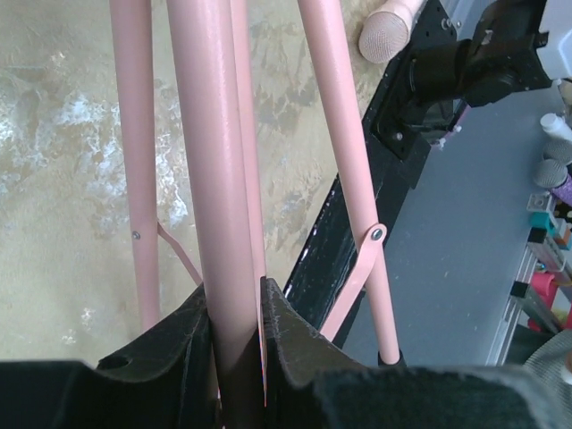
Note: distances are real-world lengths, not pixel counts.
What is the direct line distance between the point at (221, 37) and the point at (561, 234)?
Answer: About 90.1 cm
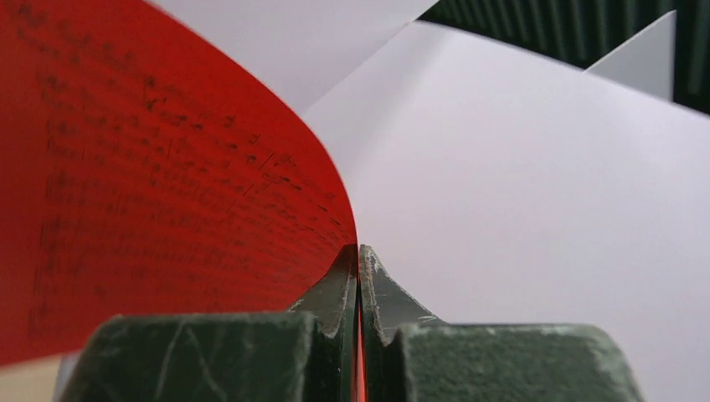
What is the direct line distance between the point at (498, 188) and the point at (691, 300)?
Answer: About 20.1 cm
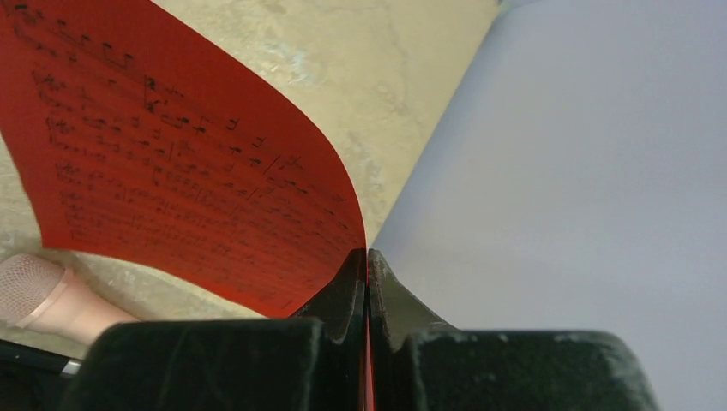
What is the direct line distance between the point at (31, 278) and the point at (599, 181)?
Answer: About 49.9 cm
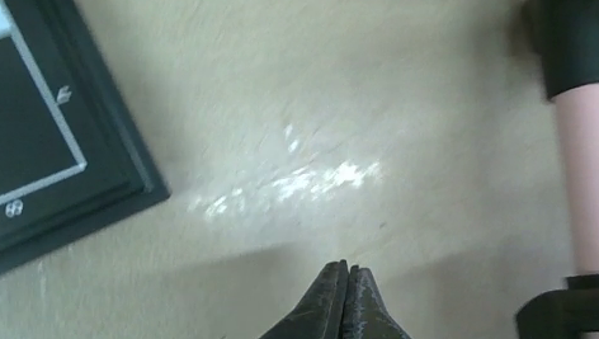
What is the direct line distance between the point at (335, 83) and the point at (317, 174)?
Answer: About 3.1 cm
